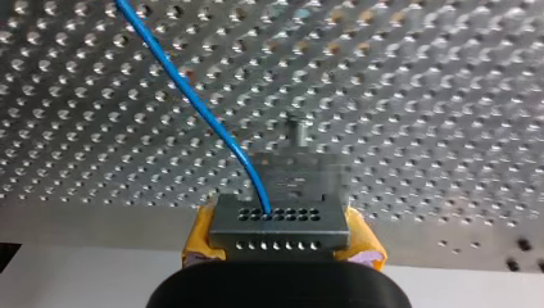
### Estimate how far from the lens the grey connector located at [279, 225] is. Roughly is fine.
Approximately 12 cm.

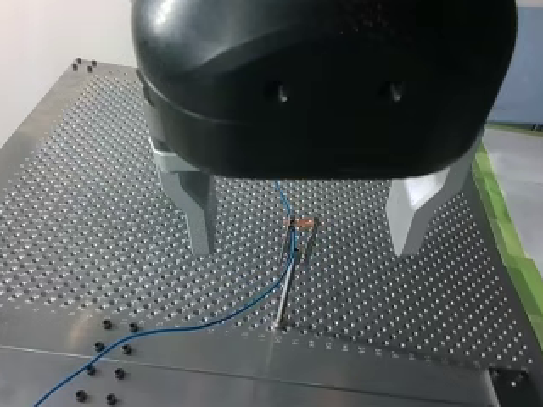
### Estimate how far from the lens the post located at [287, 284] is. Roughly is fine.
Approximately 59 cm.

